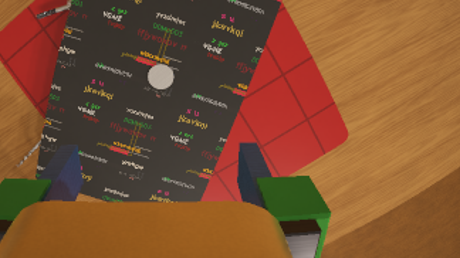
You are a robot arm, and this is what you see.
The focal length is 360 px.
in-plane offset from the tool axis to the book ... Left 2.3 centimeters / up 3.0 centimeters.
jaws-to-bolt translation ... Left 10.4 centimeters / up 5.0 centimeters / forward 18.9 centimeters.
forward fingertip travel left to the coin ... 16.2 centimeters.
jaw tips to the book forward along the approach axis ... 16.4 centimeters.
